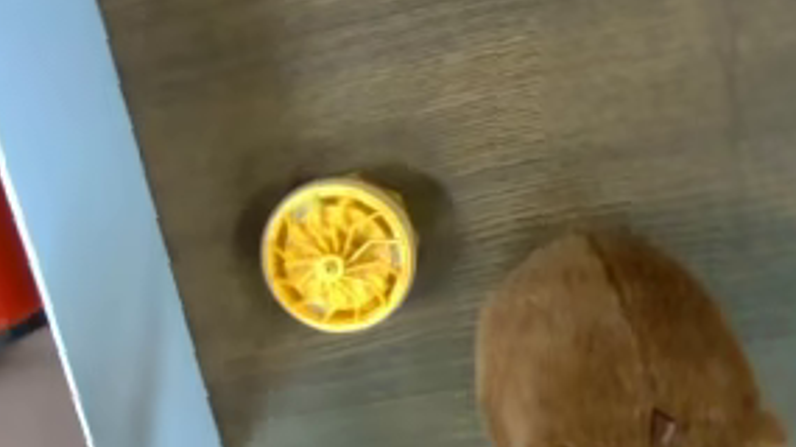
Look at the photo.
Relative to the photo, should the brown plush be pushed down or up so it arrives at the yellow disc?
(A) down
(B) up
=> (B) up
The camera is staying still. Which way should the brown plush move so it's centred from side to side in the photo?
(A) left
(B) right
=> (A) left
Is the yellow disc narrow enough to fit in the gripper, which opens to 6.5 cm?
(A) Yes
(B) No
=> (A) Yes
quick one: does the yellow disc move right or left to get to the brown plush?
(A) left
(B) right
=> (B) right
